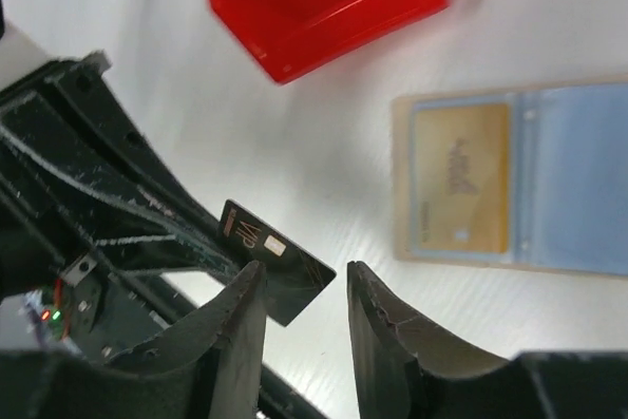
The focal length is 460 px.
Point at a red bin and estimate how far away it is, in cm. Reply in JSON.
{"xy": [291, 37], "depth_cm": 27.8}
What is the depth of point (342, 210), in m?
0.32
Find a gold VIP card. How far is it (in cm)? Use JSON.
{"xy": [459, 136], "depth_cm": 27.2}
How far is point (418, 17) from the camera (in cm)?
25.1
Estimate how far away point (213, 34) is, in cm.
36.5
